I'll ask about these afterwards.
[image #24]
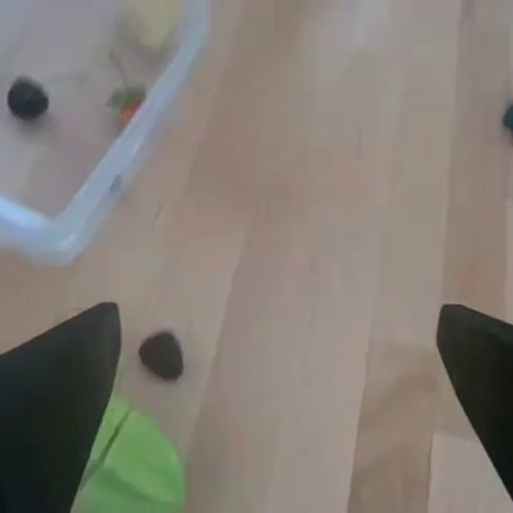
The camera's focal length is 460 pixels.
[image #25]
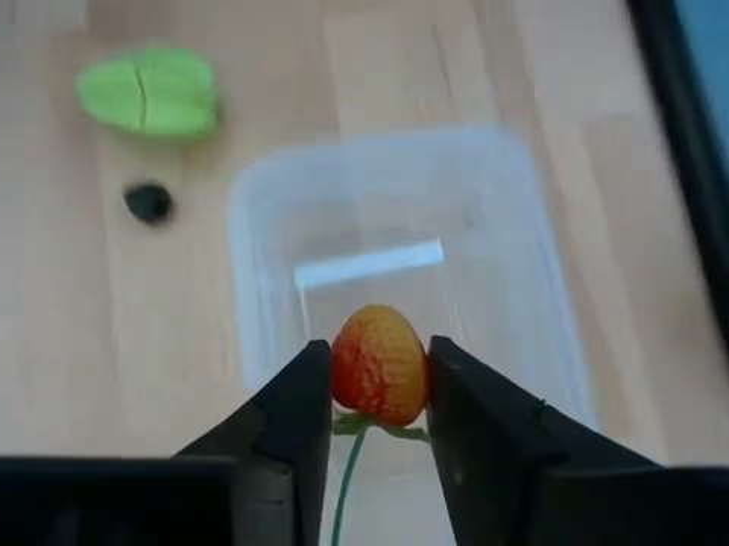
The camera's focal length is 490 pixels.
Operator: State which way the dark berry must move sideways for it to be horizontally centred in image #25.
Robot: right
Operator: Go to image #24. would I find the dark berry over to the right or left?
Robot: left
